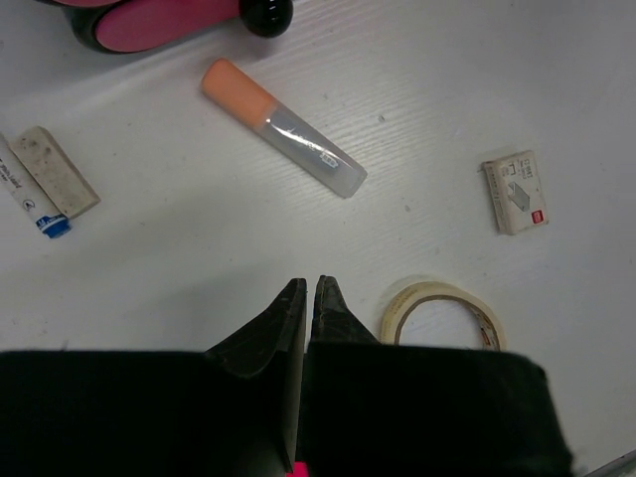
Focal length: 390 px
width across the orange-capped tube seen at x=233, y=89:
2.3 centimetres.
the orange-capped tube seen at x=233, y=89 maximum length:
11.5 centimetres.
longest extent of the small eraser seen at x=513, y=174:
5.2 centimetres.
